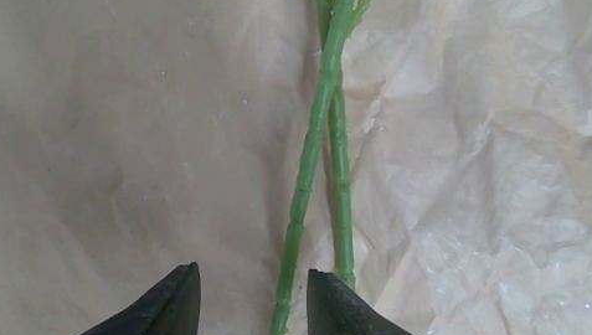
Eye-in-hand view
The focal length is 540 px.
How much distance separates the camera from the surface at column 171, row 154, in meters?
about 0.15 meters
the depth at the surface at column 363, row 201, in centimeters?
about 16 centimeters
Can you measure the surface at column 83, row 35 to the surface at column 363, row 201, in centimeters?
about 9 centimeters
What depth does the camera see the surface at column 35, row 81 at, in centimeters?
about 14 centimeters
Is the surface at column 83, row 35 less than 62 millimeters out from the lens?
no
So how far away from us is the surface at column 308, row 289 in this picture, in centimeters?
about 15 centimeters
